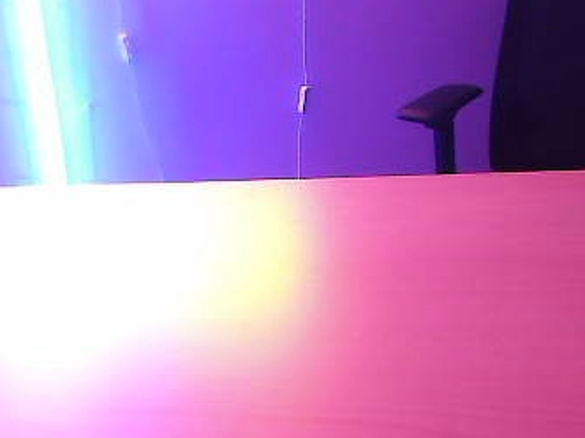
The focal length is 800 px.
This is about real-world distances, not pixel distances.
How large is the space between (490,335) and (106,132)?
169.7 centimetres

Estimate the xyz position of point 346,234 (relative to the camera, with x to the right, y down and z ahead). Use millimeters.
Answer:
(42, 13, 636)

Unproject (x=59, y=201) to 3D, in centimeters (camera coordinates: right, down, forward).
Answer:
(-21.6, -1.7, 73.0)

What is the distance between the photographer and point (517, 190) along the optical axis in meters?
0.711

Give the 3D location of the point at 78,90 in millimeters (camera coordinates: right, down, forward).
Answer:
(-542, -326, 2015)

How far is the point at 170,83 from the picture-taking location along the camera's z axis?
1999mm

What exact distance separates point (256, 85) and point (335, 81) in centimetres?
19.4

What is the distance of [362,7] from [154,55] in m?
0.511

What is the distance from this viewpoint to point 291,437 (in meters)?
0.396

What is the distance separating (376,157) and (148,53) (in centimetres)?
61.9

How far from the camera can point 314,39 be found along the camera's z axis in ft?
6.377

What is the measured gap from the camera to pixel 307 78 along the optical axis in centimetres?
197.9

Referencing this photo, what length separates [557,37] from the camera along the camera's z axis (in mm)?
1659

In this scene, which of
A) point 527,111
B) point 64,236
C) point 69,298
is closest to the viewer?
point 69,298

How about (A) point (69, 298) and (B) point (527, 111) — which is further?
(B) point (527, 111)

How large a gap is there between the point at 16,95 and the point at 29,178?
214mm

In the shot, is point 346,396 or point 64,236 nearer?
point 346,396

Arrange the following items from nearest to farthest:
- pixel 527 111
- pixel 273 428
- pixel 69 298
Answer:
pixel 273 428, pixel 69 298, pixel 527 111

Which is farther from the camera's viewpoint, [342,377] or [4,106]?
[4,106]

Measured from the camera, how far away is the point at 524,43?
66.58 inches

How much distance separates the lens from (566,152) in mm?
1716

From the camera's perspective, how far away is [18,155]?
2015 millimetres

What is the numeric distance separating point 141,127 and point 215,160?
8.17 inches
